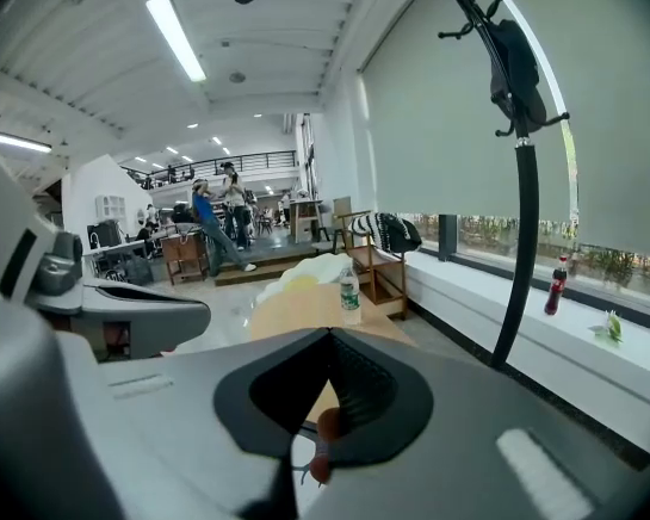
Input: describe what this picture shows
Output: A wide-angle view past a grey and black gripper into a bright open workspace, with a bottle on a light wood surface, a coat stand by the window ledge and people in the background.
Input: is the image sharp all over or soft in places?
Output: soft and grainy in places
Input: Give me the direct distance from the spot at pixel 450,103 to the table seen at 286,310. In meters, please. Format: JSON
Output: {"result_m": 1.480}
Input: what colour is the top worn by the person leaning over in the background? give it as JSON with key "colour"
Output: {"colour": "blue"}
Input: Please compare the table seen at 286,310 and the spot at pixel 305,144 and say which is nearer to the camera. Format: JSON
Output: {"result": "table seen at 286,310"}
Input: Which is the far one, the spot at pixel 303,162 or the spot at pixel 450,103? Format: JSON
Output: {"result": "spot at pixel 303,162"}
Input: the depth at the spot at pixel 229,338? In meters, please. Format: JSON
Output: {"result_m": 1.276}
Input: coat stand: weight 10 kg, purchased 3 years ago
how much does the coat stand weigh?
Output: The coat stand weighs 10 kg.
